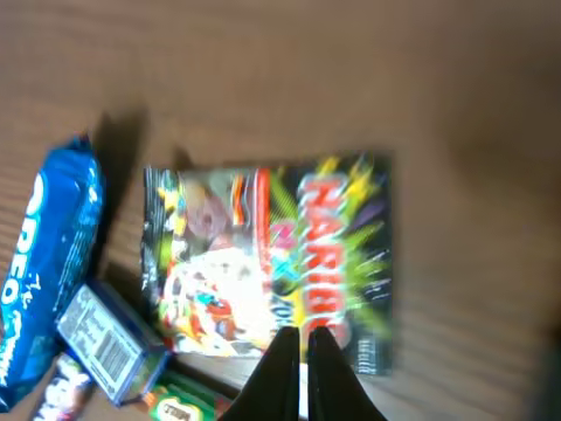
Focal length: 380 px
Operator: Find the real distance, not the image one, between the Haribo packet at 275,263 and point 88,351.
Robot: approximately 131 mm
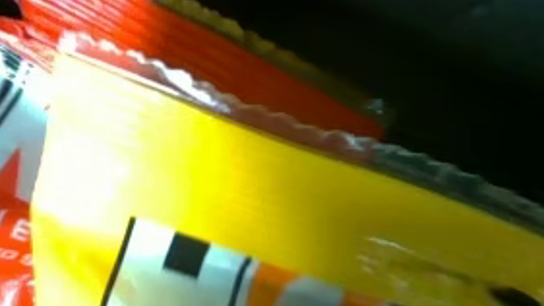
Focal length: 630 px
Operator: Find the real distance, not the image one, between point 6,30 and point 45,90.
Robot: approximately 11 mm
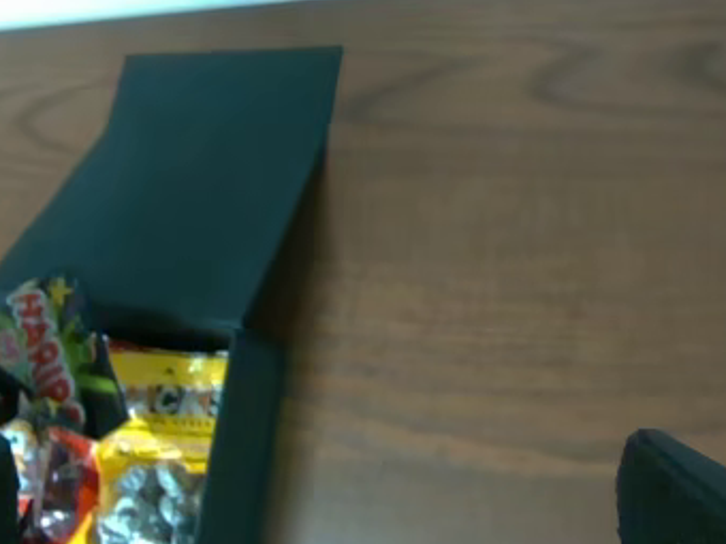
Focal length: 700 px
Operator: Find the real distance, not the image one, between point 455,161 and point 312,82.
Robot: approximately 134 mm
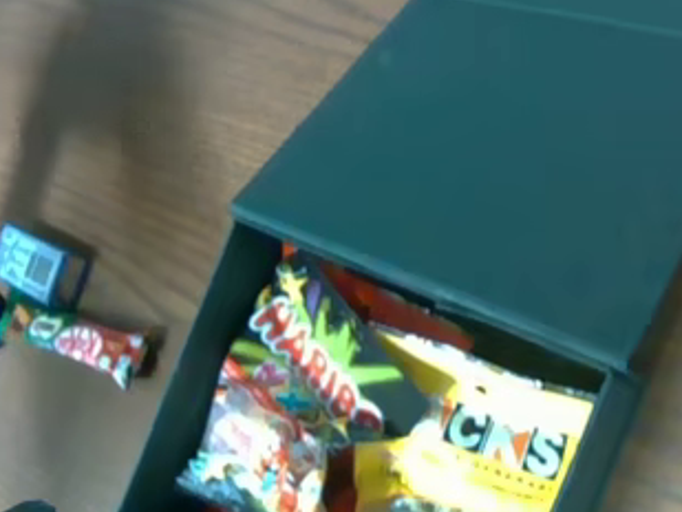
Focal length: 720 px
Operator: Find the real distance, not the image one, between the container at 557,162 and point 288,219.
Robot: approximately 126 mm
